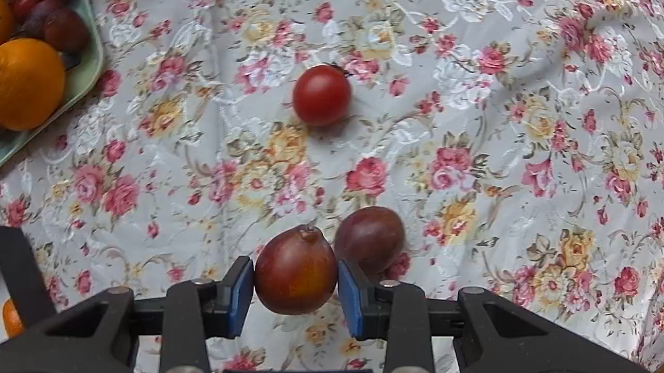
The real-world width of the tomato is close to 3.3 centimetres.
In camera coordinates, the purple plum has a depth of 18.2 centimetres.
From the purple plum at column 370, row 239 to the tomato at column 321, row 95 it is 8.0 centimetres.
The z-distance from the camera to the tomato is 20.3 centimetres.
